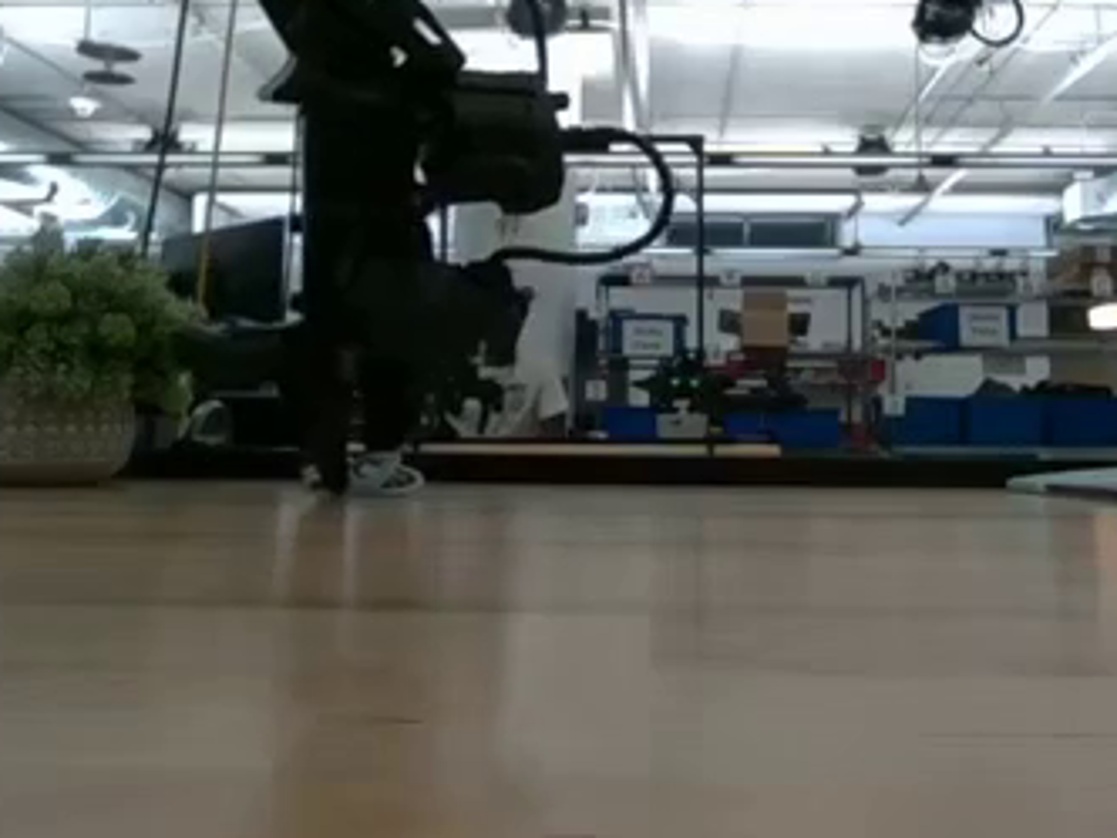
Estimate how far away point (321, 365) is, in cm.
54.0
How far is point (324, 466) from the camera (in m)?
0.576
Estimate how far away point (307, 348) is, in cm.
53.6
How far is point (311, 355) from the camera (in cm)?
53.1
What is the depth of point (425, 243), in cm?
56.4
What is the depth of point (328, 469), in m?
0.575
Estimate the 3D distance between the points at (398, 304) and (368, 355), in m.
0.112
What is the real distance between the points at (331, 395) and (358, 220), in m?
0.087
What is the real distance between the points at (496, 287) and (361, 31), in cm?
14.0
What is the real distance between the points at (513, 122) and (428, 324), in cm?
12.9
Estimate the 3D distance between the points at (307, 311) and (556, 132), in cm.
15.9
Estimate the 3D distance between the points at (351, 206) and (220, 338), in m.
0.091
